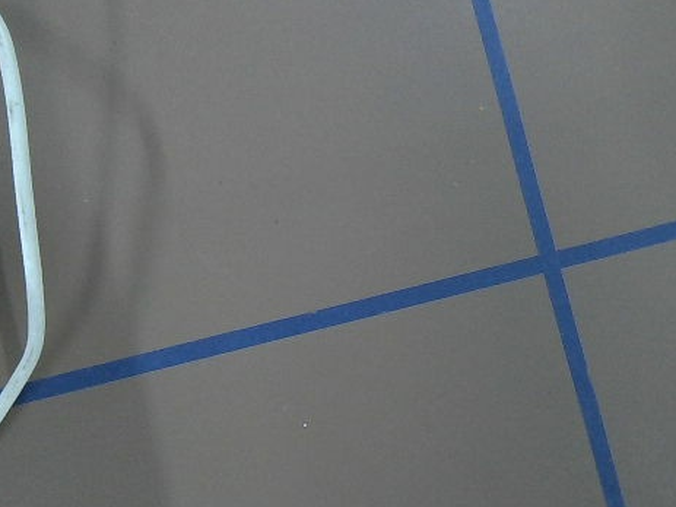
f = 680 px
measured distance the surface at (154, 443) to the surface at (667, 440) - 10.8 in
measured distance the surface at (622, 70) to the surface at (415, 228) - 5.9 in
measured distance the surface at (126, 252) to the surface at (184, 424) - 3.6 in
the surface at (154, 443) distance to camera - 13.1 in
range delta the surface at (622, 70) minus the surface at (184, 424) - 2.1 in
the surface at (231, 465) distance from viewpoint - 13.3 in
